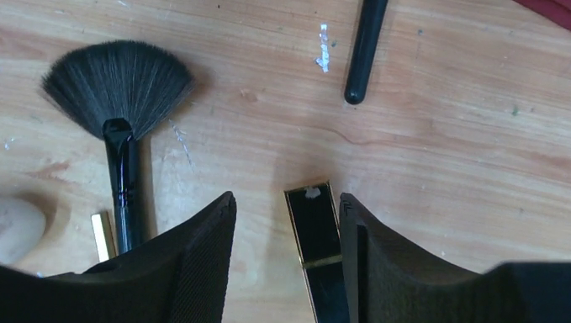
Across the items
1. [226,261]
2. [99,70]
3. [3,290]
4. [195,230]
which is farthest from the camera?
[99,70]

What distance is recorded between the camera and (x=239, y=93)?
19.0cm

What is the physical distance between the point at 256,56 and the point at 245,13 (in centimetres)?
2.3

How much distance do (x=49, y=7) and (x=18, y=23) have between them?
18 millimetres

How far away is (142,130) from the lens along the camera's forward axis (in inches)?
7.16

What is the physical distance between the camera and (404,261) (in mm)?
79

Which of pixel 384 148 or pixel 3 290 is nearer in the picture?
pixel 3 290

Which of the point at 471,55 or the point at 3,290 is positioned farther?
the point at 471,55

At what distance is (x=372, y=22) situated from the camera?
178mm

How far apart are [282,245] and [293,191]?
0.039 metres

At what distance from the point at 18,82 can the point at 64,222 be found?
77 millimetres

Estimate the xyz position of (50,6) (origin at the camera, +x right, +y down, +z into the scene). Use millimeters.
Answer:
(-122, -81, 191)

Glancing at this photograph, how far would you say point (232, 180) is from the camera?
193 mm

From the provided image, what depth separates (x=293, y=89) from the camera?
18.9cm

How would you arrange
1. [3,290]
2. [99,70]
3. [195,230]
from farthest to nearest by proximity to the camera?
[99,70] > [195,230] > [3,290]

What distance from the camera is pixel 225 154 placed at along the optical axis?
19.2cm

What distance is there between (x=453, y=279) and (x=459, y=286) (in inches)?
0.96

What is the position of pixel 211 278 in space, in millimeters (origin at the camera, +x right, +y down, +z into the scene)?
(-22, 35, 109)

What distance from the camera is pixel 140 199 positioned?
191 millimetres

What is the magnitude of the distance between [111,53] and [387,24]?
13.9cm

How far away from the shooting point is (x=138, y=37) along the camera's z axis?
190 mm

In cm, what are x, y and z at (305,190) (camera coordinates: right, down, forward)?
(1.0, 1.4, 17.0)
